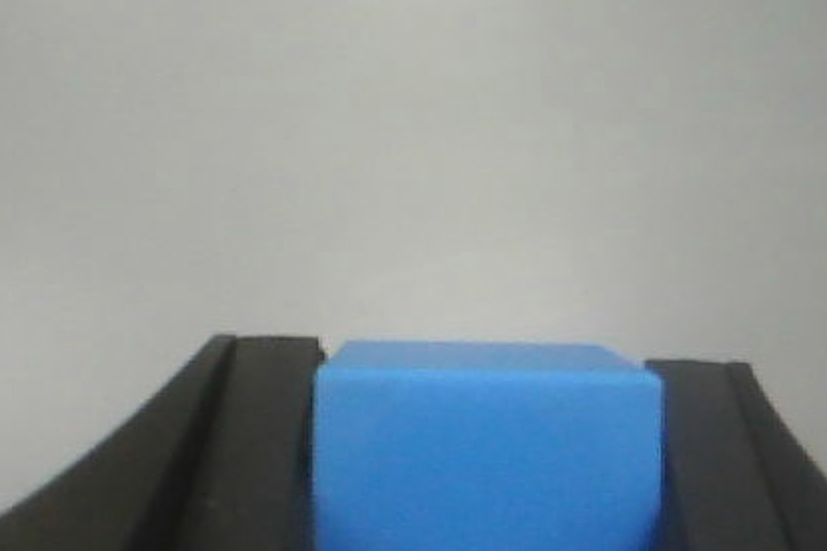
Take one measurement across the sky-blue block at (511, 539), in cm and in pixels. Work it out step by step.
Physical size ≈ 3.2 cm
Endpoints: (317, 535), (652, 543)
Size in the image = √((652 - 317)² + (543 - 535)²) = 335 px
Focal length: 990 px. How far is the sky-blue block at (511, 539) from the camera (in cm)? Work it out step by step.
Depth = focal length × physical size / size in the image = 990 × 3.2 / 335 = 9.5 cm
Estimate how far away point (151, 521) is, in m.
0.080
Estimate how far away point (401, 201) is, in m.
1.416
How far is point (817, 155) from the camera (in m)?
1.563
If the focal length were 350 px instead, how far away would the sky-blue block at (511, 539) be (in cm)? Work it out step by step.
Depth = focal length × physical size / size in the image = 350 × 3.2 / 335 = 3.3 cm
